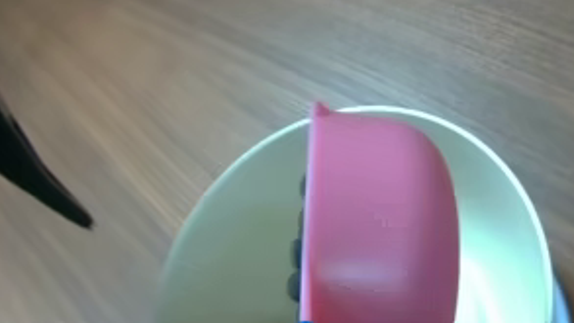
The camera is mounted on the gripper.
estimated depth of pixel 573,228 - 12.1 inches.
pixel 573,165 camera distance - 12.6 inches.
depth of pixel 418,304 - 4.9 inches.
